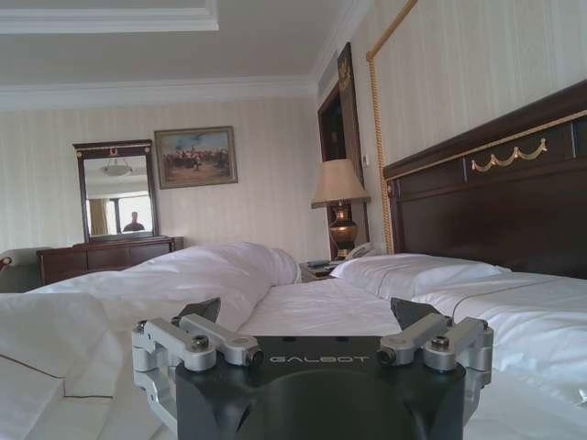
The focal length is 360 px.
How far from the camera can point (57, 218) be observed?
11.554 feet

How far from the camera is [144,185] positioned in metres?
3.612

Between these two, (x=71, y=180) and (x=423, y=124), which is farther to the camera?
(x=71, y=180)

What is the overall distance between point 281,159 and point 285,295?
2.450 m

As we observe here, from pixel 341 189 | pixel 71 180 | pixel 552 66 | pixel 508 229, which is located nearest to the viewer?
pixel 552 66

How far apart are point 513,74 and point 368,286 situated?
949mm

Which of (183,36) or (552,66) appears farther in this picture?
(183,36)

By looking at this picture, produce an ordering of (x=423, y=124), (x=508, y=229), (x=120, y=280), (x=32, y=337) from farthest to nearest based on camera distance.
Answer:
1. (x=423, y=124)
2. (x=508, y=229)
3. (x=120, y=280)
4. (x=32, y=337)

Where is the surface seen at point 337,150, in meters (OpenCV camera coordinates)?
(0.499, -0.752, 3.777)

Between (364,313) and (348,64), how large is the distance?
219.7 cm

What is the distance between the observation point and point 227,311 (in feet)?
3.404

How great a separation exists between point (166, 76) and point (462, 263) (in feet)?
10.886

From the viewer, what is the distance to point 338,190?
8.178 feet

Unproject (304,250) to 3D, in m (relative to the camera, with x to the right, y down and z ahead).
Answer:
(0.155, 0.305, 3.867)

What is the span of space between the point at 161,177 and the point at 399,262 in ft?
9.267

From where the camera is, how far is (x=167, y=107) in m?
3.696

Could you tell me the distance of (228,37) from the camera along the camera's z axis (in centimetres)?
296.8

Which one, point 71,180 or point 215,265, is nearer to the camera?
point 215,265

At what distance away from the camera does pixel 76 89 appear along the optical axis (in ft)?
11.629

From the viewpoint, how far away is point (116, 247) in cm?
314.7

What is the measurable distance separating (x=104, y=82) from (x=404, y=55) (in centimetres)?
296.2

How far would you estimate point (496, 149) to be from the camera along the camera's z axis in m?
1.263

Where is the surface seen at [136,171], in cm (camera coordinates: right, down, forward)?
(-154.1, -50.8, 359.9)
